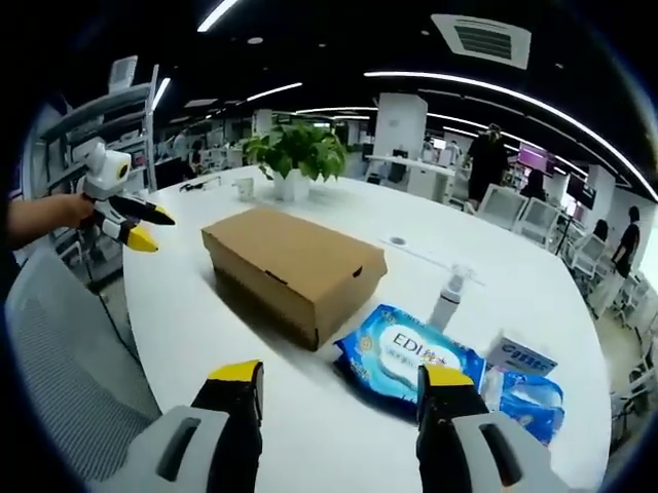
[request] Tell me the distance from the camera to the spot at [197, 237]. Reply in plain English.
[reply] The spot at [197, 237] sits 50.4cm from the camera.
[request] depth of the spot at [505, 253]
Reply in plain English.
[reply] The estimated depth of the spot at [505, 253] from the camera is 57.2cm.
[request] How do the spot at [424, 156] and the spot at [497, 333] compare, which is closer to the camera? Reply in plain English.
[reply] In the depth comparison of the spot at [424, 156] and the spot at [497, 333], the closer one is the spot at [497, 333].
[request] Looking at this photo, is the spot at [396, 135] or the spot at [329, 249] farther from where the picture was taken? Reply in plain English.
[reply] In this photo, of the spot at [396, 135] and the spot at [329, 249], the more distant one is the spot at [396, 135].
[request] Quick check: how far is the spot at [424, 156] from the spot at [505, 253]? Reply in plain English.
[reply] The Euclidean distance from the spot at [424, 156] to the spot at [505, 253] measures 520.9cm.
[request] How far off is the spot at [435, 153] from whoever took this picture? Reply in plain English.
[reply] From the viewpoint of this photo, the spot at [435, 153] is 466.0cm away.
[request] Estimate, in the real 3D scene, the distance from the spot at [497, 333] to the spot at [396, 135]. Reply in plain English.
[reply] From the spot at [497, 333] to the spot at [396, 135] it is 575.9cm.
